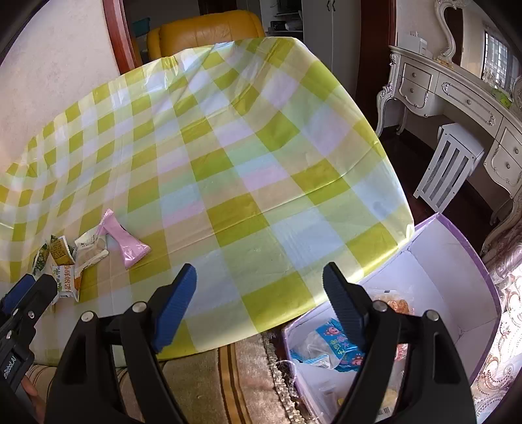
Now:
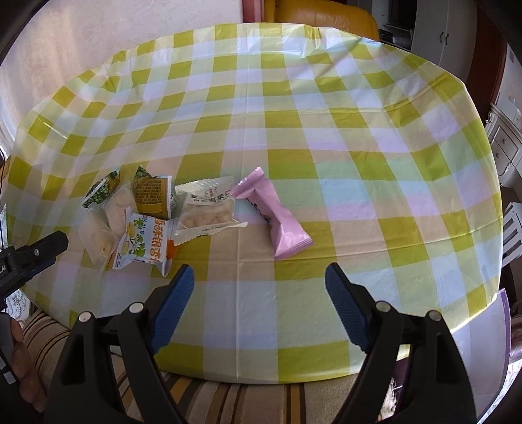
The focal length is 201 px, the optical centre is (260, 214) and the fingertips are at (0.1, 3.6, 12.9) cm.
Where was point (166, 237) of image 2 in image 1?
[72, 275]
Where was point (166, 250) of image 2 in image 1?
[74, 284]
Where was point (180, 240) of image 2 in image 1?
[77, 274]
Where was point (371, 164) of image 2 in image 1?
[208, 164]
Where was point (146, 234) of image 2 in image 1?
[60, 277]
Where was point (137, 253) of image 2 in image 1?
[59, 290]
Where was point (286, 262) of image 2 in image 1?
[136, 269]
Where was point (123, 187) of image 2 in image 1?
[49, 252]
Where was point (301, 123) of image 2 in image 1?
[156, 154]
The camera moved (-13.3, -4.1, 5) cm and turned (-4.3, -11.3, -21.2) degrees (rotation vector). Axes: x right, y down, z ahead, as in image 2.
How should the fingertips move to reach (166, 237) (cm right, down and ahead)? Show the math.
Same point in image 1: (72, 275)
Lens distortion: too large to triangulate
Depth ≈ 16.1 cm
Right of the camera ≈ -8.1 cm
Down from the camera ≈ 2.0 cm
Offset = (right, down, depth) − fingertips = (-8.1, 2.0, 16.1) − (0.1, 3.6, 12.9) = (-8.2, -1.6, 3.2) cm
Is that point where the fingertips would close? no
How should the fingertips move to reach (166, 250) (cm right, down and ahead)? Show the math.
Same point in image 1: (74, 284)
Lens distortion: too large to triangulate
Depth ≈ 15.6 cm
Right of the camera ≈ -8.0 cm
Down from the camera ≈ 3.1 cm
Offset = (right, down, depth) − fingertips = (-8.0, 3.1, 15.6) − (0.1, 3.6, 12.9) = (-8.1, -0.5, 2.7) cm
Is that point where the fingertips would close? no
